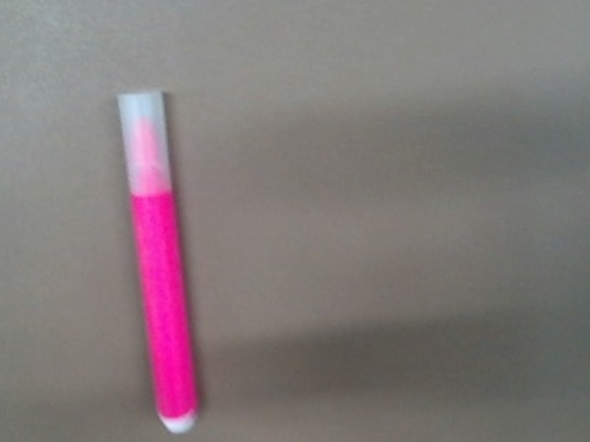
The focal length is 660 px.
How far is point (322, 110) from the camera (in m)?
0.236
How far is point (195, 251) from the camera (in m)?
0.254
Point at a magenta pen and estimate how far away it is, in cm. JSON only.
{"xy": [139, 107], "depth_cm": 23.3}
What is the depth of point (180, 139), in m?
0.241
